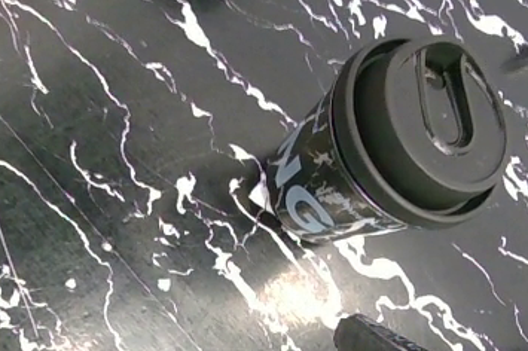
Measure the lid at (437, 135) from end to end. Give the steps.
True span ~ 6.9 cm
Edges: (387, 52), (474, 196)
Span in pixels = sqrt((474 - 387)**2 + (196 - 52)**2) = 168 px
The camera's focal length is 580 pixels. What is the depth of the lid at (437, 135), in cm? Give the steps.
Depth = focal length * true span / span in pixels = 580 * 6.9 / 168 = 23.8 cm
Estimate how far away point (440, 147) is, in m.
0.236
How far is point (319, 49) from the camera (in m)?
0.371
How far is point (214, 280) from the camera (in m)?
0.316
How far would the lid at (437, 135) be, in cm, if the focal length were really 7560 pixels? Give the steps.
Depth = focal length * true span / span in pixels = 7560 * 6.9 / 168 = 310.5 cm
